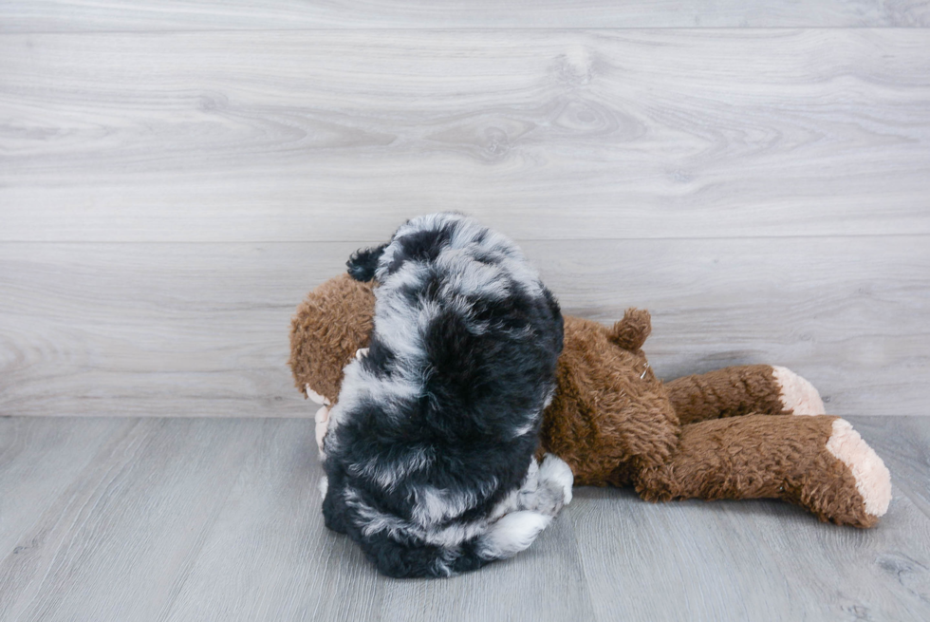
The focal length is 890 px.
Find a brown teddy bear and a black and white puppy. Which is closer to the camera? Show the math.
Brown teddy bear: pixel (645, 417), depth ≈ 68.5 cm
Black and white puppy: pixel (447, 405), depth ≈ 57.8 cm
Compare the depths: 57.8 < 68.5
Answer: black and white puppy
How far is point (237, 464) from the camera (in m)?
0.77
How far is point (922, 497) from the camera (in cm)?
70.3
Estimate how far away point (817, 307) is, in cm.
79.5
